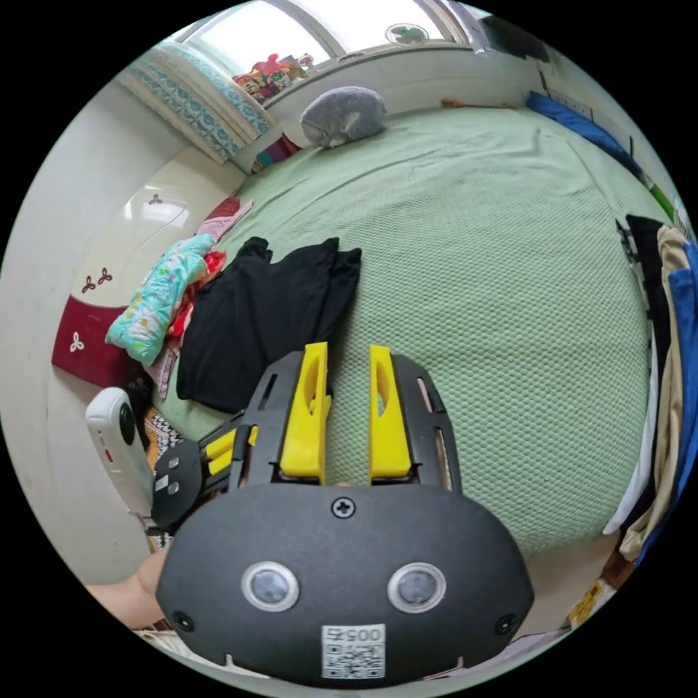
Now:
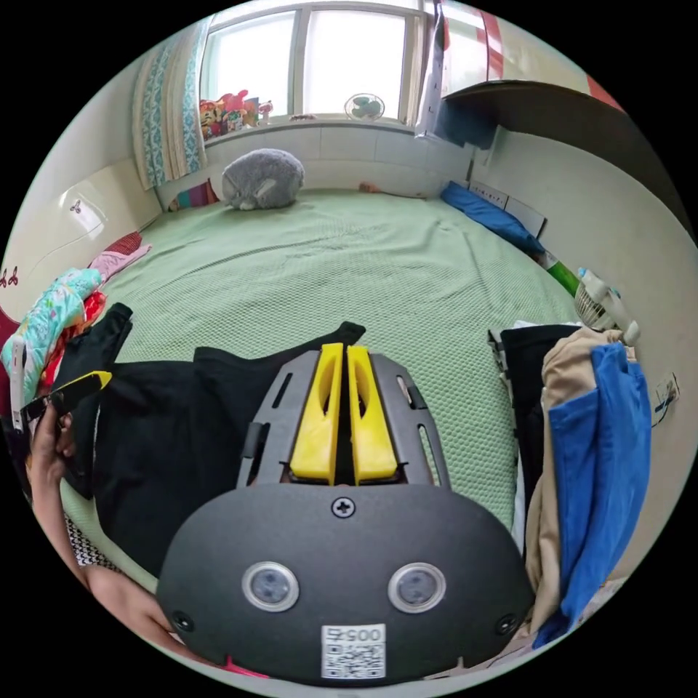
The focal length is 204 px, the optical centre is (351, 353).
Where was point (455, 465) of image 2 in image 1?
hidden
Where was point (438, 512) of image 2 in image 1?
on the gripper
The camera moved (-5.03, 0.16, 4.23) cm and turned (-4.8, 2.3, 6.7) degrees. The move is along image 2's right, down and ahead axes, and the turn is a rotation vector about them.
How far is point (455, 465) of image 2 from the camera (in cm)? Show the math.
Same point in image 1: hidden, so can't triangulate
Depth by eye ≈ 18.2 cm
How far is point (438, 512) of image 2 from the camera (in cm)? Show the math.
Same point in image 1: it moves with the camera, so can't triangulate
Depth by eye ≈ 4.2 cm
